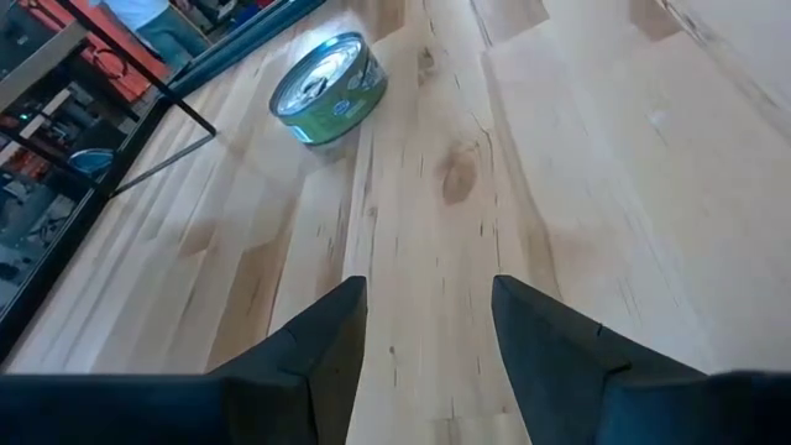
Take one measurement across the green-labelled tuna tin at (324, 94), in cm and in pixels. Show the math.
Actual size ≈ 7.7 cm
Opposite edges: (288, 127), (371, 54)
Size in the image = √((371 − 288)² + (127 − 54)²) = 111 px
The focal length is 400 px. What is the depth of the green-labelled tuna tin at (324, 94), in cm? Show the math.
Distance from the camera = focal length × actual size ÷ size in the image = 400 × 7.7 ÷ 111 = 27.7 cm
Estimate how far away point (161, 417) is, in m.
0.036
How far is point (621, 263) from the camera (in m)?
0.131
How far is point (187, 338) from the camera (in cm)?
23.9
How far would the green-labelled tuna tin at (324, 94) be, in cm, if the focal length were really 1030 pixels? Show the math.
Distance from the camera = focal length × actual size ÷ size in the image = 1030 × 7.7 ÷ 111 = 71.5 cm
